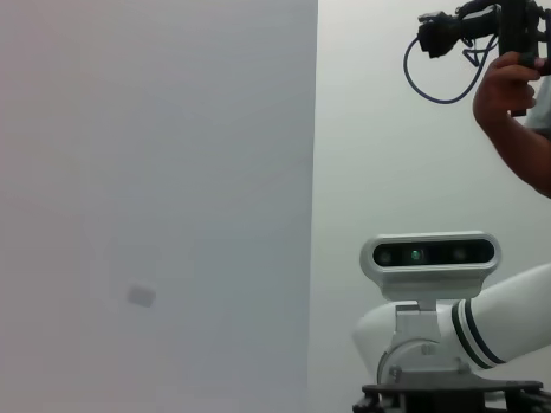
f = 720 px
The actual distance between the spot at (30, 257) and the spot at (354, 92) is close to 1.07 metres.
In this photo, of the spot at (193, 320) and the spot at (357, 131), the one closer to the camera is the spot at (193, 320).
Between the spot at (532, 255) and the spot at (30, 257), the lens is nearest to the spot at (30, 257).
As far as I can tell, the spot at (276, 174) is 0.81 metres from the camera.
From where the picture was taken, the spot at (354, 92) is about 1.68 metres away.
The camera depth at the spot at (355, 288) is 1.62 metres.
Measured in 3D, the distance from the spot at (357, 131) to the spot at (532, 255) is 0.49 metres.
